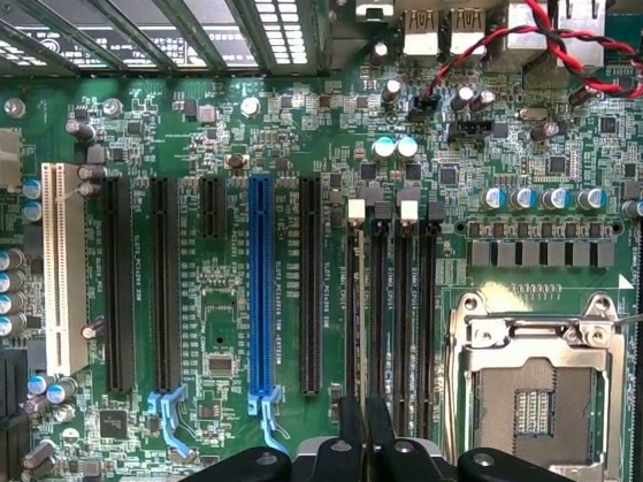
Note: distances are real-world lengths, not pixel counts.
<question>Checking: how far is the spot at pixel (189, 214) from the spot at pixel (37, 296)?</question>
<answer>approximately 7.6 cm</answer>
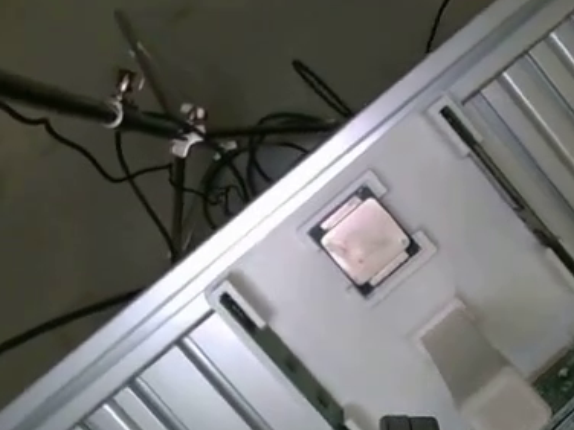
<question>Checking: how far is the CPU chip at (367, 241) from the spot at pixel (34, 46)?</question>
<answer>approximately 112.1 cm</answer>
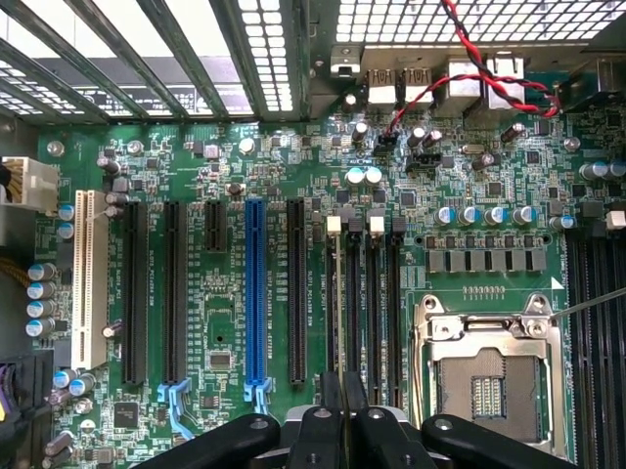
<question>Checking: how far is the spot at pixel (369, 219) from the spot at pixel (350, 121)?</question>
<answer>approximately 5.7 cm</answer>
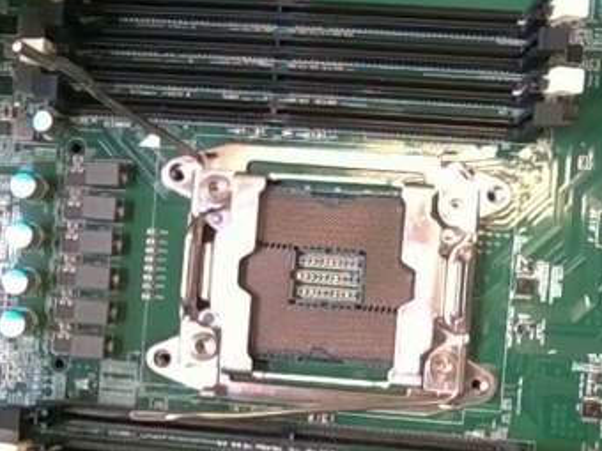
<question>Checking: how far is the spot at pixel (586, 96) from the CPU socket at (308, 271)?</question>
<answer>approximately 9.6 cm</answer>
